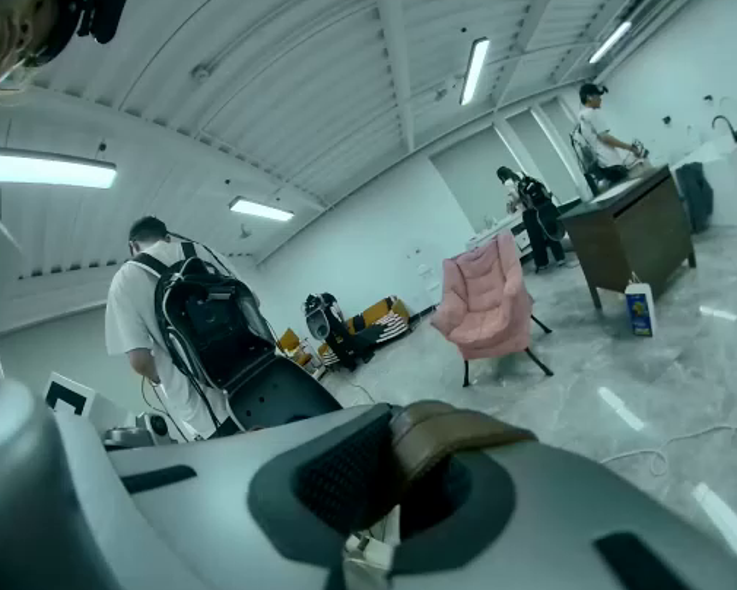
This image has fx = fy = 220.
Prompt: Can you tell how far the point at column 421, row 392 is from the camera?
Response: 1.8 m

Prompt: Can you tell how far the point at column 348, row 257 is from the camera?
Response: 4.1 m

Prompt: Can you tell how far the point at column 488, row 149 is from the camera?
Response: 3.4 m

Prompt: Can you tell how far the pink armchair located at column 488, row 301 is from the camera?
Response: 1.5 m

Prompt: Can you tell how far the point at column 569, row 238 is from the camera?
Response: 1.1 m

Prompt: Can you tell how far the point at column 374, row 212 is from the camera?
Response: 3.9 m

